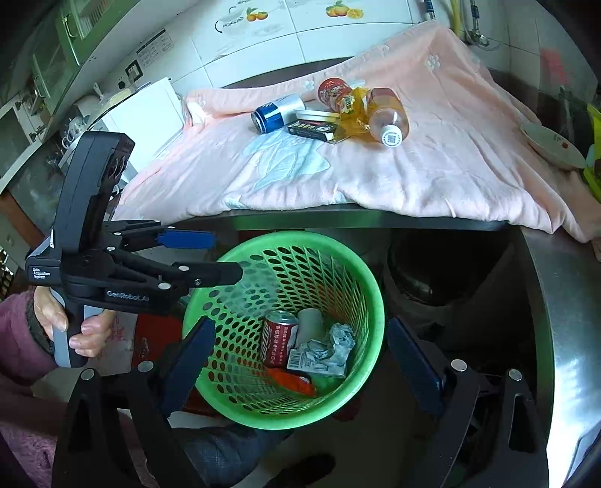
What's the camera depth reading for the surface at x=387, y=413, in inches? Answer in a sentence.
The z-distance from the camera to the surface at x=387, y=413 is 24.5 inches.
What's the camera depth reading for the surface at x=231, y=218, in inches? Answer in a sentence.
The z-distance from the camera to the surface at x=231, y=218 is 12.3 inches.
What's the camera depth reading for the surface at x=159, y=204, in inches? Answer in a sentence.
The z-distance from the camera to the surface at x=159, y=204 is 15.2 inches.
What's the camera depth reading for the surface at x=316, y=122, in inches? Answer in a sentence.
The z-distance from the camera to the surface at x=316, y=122 is 15.2 inches.
What's the camera depth reading for the surface at x=428, y=390, in inches? Answer in a sentence.
The z-distance from the camera to the surface at x=428, y=390 is 2.6 inches.
